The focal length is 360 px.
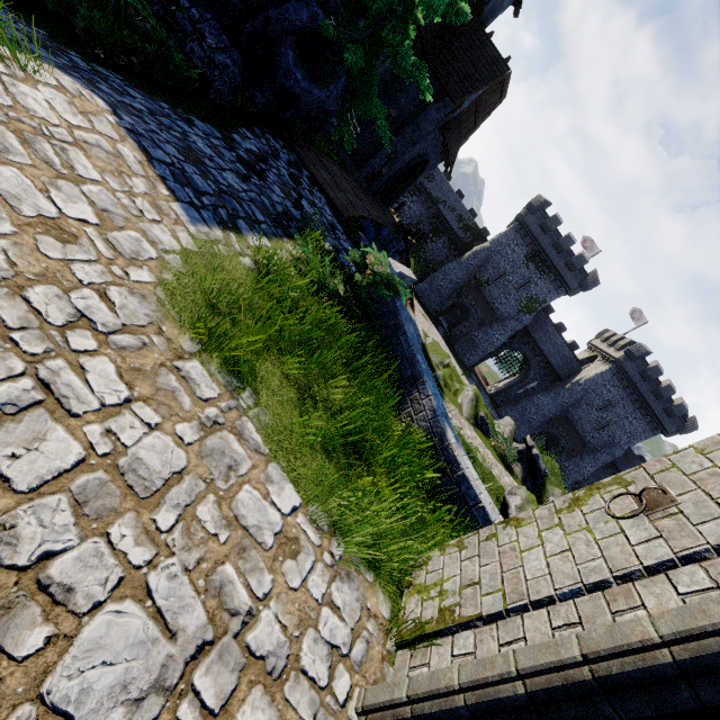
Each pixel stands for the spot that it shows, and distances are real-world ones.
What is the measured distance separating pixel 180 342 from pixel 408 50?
11.4 metres

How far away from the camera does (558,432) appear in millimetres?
44938

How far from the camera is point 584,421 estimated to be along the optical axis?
43781 mm

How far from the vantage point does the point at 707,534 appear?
214 cm

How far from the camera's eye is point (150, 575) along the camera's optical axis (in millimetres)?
1841

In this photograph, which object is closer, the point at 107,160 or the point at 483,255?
the point at 107,160

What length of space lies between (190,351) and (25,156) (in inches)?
71.8

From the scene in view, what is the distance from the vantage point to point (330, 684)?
7.51 feet

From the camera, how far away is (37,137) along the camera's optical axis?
2.87 meters

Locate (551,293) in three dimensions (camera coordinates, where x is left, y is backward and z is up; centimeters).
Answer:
(-2211, -4150, 772)

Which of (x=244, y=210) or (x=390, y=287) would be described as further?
(x=390, y=287)

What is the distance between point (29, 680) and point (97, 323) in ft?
6.17

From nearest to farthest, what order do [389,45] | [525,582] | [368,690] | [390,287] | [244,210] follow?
[368,690], [525,582], [244,210], [390,287], [389,45]

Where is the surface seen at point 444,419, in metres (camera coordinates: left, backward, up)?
(-1.28, -5.41, -0.89)

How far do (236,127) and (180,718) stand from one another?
9.48 m

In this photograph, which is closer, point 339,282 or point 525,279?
point 339,282

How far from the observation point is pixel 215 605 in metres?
2.01

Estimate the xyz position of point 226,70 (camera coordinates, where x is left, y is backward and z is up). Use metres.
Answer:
(3.15, -8.50, 6.84)

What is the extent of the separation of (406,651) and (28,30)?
30.7 ft

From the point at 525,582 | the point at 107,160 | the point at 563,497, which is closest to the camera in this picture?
the point at 525,582

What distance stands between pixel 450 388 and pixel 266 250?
15412 millimetres

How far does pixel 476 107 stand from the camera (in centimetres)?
1947

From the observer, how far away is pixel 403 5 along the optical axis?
33.2 feet
